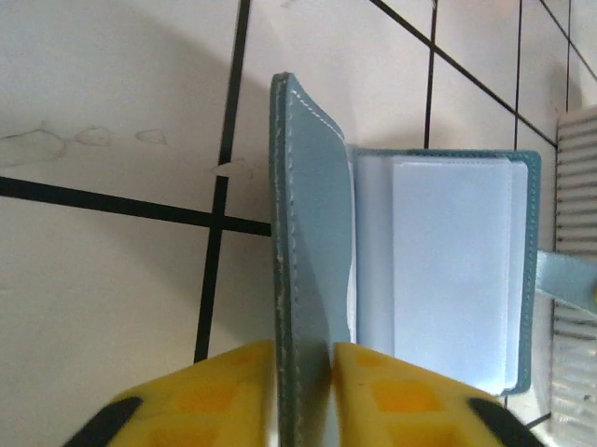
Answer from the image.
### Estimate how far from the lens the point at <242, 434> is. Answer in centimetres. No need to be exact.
5

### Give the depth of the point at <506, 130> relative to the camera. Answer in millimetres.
226

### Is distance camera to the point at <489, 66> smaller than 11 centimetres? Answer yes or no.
No.

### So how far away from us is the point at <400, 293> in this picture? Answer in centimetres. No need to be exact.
13

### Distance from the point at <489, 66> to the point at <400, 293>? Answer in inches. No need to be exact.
6

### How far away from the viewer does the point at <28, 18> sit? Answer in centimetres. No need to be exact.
8

